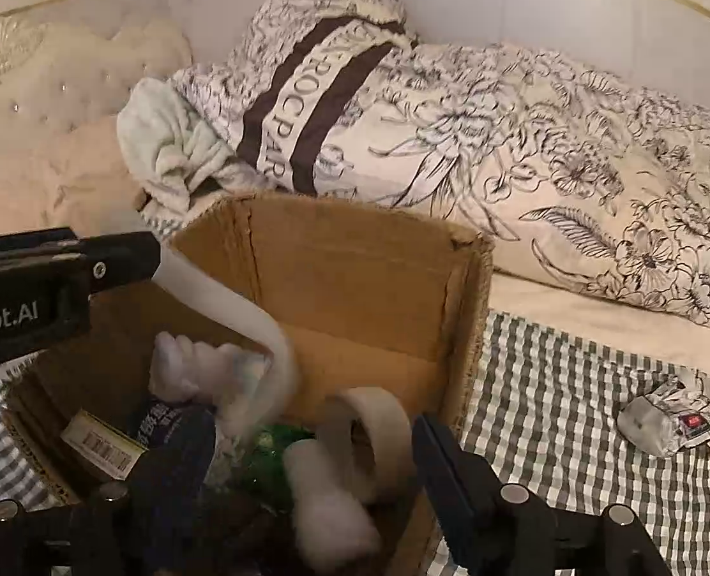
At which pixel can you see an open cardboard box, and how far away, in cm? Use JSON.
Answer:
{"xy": [379, 280], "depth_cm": 33.4}

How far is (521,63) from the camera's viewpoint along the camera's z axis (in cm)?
54.4

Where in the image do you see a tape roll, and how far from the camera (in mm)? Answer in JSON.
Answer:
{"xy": [373, 446], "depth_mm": 223}

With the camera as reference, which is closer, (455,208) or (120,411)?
(120,411)

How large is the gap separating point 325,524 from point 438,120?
45.1cm

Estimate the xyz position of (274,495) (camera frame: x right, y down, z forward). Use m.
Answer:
(-0.054, 0.144, 0.242)

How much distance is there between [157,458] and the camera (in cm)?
8.0

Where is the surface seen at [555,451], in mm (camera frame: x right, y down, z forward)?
(181, 139, 295)

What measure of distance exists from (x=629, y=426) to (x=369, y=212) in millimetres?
310

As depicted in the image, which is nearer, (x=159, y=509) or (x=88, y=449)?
(x=159, y=509)

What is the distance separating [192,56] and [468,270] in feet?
5.512

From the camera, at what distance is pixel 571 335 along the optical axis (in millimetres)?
405

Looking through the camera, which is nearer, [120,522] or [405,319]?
[120,522]

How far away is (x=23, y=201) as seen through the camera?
1.513 ft

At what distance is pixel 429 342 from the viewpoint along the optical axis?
356 mm

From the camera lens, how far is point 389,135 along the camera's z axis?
464 mm

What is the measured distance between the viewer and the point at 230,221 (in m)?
0.333

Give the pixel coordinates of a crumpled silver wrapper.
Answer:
(673, 420)

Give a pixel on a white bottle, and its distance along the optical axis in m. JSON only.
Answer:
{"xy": [328, 516], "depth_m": 0.199}

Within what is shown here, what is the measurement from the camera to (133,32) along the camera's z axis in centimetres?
113.8

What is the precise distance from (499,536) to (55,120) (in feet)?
4.786
